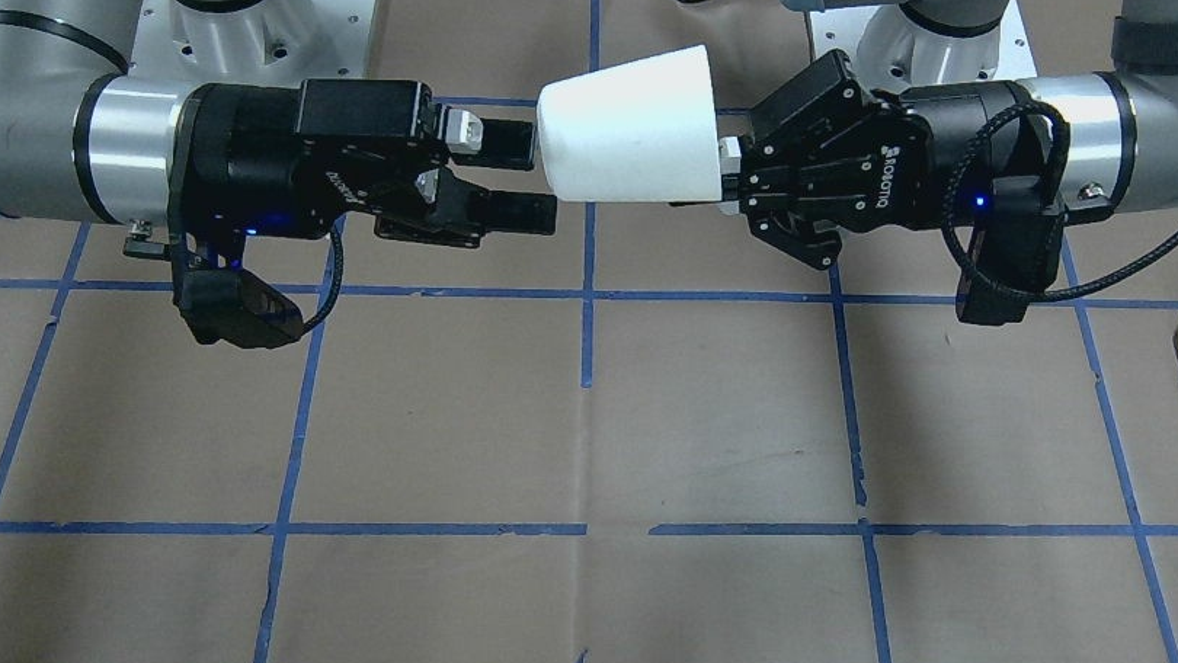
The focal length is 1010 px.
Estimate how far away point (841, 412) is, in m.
0.912
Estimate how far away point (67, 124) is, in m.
0.486
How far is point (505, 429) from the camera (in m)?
0.896
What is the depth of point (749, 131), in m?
0.517
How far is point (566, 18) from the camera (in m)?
1.153
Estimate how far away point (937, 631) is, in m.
0.825
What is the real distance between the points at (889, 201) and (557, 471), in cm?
42.9
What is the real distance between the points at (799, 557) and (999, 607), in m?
0.168
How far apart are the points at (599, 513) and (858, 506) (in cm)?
22.2
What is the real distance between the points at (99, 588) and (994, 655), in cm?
71.6
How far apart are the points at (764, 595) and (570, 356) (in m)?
0.281
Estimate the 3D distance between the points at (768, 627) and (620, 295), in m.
0.342
